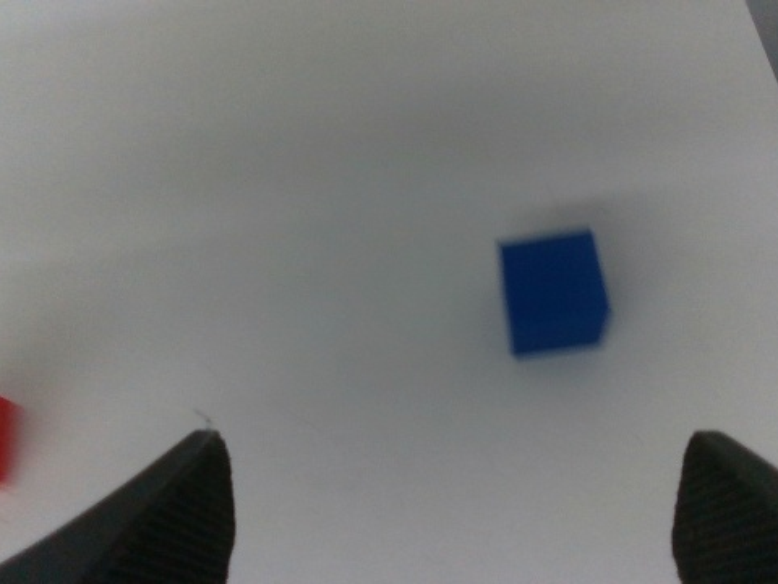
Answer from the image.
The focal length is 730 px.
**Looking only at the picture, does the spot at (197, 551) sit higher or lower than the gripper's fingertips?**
lower

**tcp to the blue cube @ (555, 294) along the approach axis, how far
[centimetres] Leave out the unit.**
23

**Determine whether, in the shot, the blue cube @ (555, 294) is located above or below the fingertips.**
above

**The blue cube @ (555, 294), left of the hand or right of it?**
right

